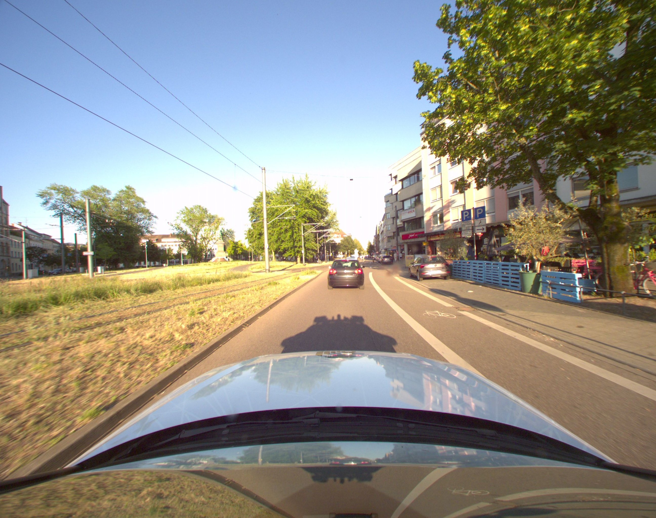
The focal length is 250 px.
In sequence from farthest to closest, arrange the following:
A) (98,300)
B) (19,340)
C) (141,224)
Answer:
(141,224)
(98,300)
(19,340)

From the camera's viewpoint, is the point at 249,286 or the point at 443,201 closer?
the point at 249,286

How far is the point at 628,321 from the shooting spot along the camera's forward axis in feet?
16.3

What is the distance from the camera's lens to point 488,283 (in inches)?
424

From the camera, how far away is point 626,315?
5.31 metres

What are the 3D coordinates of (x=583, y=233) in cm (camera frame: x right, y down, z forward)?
(905, -87, 885)

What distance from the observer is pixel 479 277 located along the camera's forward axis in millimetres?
11666

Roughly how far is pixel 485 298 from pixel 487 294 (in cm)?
73

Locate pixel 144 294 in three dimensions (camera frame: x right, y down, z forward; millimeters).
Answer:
(-8558, 1672, 11146)

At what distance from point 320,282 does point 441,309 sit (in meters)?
8.37

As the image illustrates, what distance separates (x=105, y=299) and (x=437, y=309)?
39.7 feet

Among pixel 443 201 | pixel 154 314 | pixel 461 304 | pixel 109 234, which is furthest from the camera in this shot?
pixel 109 234

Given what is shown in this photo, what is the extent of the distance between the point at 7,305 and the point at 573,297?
16107 millimetres

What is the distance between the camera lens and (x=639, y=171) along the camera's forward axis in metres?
13.4

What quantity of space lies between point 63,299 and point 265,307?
287 inches

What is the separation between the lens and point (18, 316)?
6926 mm

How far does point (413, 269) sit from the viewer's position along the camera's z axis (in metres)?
15.4

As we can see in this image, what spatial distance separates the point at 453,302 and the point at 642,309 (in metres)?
3.98

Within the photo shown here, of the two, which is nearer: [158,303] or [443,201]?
[158,303]

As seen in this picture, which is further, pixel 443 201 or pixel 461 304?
pixel 443 201

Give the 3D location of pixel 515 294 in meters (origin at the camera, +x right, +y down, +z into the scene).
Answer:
(6.33, 1.25, 8.49)

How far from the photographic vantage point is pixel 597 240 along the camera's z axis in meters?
7.00

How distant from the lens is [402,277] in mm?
16869
